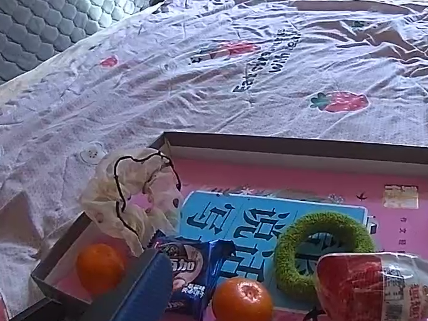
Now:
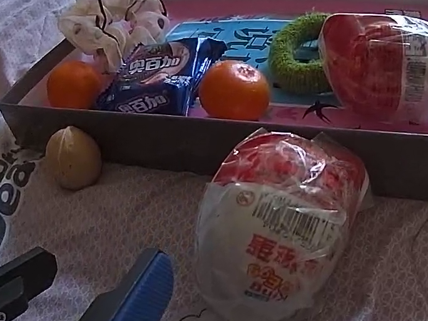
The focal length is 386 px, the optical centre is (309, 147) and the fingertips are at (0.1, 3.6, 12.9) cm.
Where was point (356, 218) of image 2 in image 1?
out of view
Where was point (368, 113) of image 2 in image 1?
out of view
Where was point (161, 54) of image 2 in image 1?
[177, 257]
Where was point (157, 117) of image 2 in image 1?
out of view
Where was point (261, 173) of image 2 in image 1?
out of view
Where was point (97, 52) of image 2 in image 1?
[119, 239]
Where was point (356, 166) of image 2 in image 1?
out of view
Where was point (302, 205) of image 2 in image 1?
out of view
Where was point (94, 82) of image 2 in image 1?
[119, 270]
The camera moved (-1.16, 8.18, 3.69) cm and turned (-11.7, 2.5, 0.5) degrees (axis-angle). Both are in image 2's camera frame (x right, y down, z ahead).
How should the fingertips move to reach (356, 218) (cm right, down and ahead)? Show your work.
In image 1: out of view, so can't triangulate
Depth ≈ 16.7 cm
Right of the camera = (x − centre x) × depth / focal length = (356 − 309) × 16.7 / 386 = 2.0 cm
Down from the camera = (y − centre y) × depth / focal length = (218 − 147) × 16.7 / 386 = 3.1 cm
Offset = (right, down, depth) − fingertips = (2.0, 3.1, 16.7) − (0.1, 3.6, 12.9) = (1.9, -0.5, 3.8) cm
Between the fingers? no
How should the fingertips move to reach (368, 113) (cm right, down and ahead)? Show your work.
In image 1: out of view, so can't triangulate
Depth ≈ 18.7 cm
Right of the camera = (x − centre x) × depth / focal length = (368 − 309) × 18.7 / 386 = 2.9 cm
Down from the camera = (y − centre y) × depth / focal length = (113 − 147) × 18.7 / 386 = -1.6 cm
Offset = (right, down, depth) − fingertips = (2.9, -1.6, 18.7) − (0.1, 3.6, 12.9) = (2.8, -5.2, 5.8) cm
Between the fingers? no
